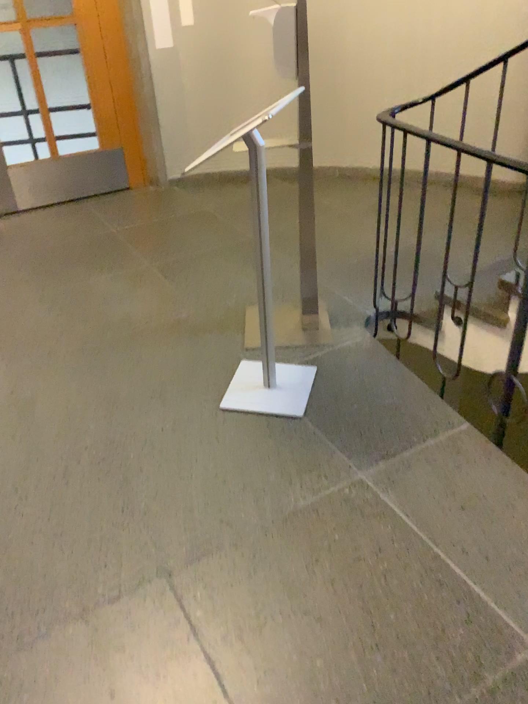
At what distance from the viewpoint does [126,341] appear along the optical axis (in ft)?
8.94

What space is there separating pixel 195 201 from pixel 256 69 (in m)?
1.04

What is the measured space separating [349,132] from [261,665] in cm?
394

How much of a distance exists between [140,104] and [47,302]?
1964mm

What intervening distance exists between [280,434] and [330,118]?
316 cm

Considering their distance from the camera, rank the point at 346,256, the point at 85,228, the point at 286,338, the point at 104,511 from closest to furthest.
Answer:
1. the point at 104,511
2. the point at 286,338
3. the point at 346,256
4. the point at 85,228

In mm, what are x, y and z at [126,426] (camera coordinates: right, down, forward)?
(-513, 308, 2199)

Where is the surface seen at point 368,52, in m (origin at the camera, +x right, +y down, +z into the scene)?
(0.74, -2.05, 4.09)

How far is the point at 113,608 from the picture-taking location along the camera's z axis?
5.10 feet

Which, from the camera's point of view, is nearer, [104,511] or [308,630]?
[308,630]

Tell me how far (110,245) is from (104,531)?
238 centimetres

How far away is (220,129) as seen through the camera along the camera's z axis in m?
4.49

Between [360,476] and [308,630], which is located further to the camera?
[360,476]

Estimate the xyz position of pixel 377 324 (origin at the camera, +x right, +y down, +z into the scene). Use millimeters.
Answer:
(482, -84, 2473)

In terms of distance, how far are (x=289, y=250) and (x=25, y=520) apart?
81.3 inches

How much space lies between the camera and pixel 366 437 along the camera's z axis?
6.81ft

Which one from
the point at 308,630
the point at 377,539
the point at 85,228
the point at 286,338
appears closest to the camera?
the point at 308,630

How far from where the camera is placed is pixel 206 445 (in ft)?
6.84

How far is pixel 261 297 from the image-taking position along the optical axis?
6.74 ft

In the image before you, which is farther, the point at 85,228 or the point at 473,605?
the point at 85,228

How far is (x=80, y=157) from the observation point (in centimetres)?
437

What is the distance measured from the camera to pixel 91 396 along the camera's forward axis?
7.79ft

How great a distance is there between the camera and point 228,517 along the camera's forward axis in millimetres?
1798
